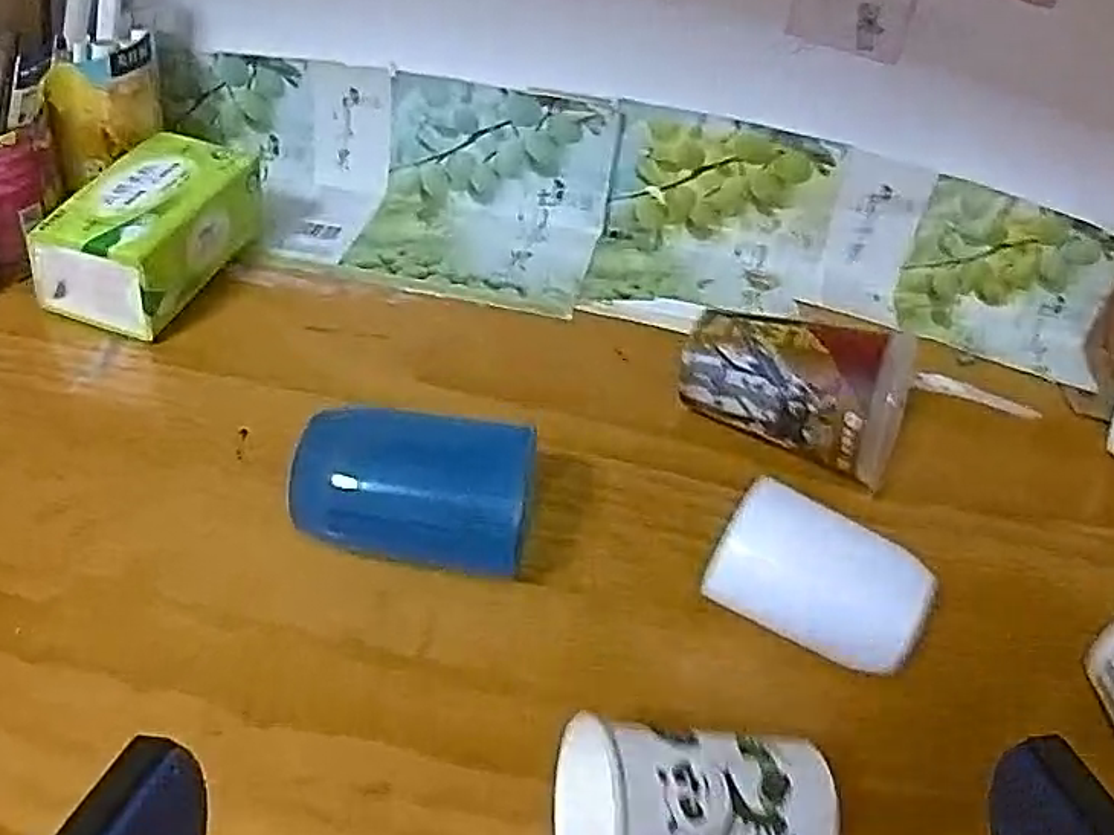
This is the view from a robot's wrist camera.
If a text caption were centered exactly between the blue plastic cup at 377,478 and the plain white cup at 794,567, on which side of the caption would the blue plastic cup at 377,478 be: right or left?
Left.
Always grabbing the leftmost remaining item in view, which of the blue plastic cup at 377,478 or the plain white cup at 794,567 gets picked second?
The plain white cup.
